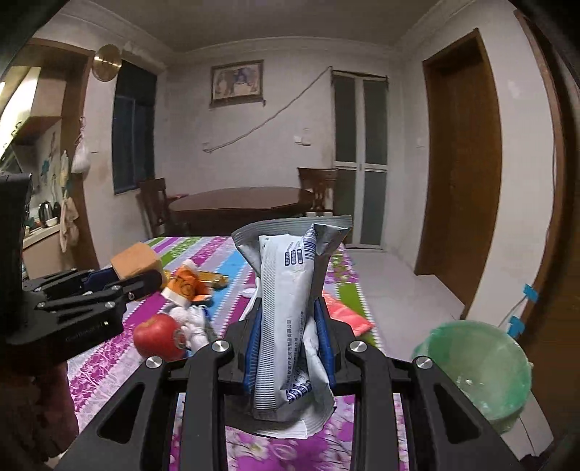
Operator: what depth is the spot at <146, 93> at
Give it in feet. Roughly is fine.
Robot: It's about 5 ft away.
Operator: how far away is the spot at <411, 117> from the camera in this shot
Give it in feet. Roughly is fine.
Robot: About 6 ft.
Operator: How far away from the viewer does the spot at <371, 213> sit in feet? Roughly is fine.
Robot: It's roughly 8 ft from the lens.
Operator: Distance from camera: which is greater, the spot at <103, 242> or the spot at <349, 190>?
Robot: The farther one is the spot at <349, 190>.
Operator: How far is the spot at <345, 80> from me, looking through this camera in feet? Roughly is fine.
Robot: 6 ft.
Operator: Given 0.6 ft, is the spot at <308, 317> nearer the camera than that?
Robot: Yes.
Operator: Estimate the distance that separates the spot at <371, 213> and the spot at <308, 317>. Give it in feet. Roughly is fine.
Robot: About 8 ft apart.
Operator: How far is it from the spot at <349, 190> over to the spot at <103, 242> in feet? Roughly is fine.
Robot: 8 ft or so.
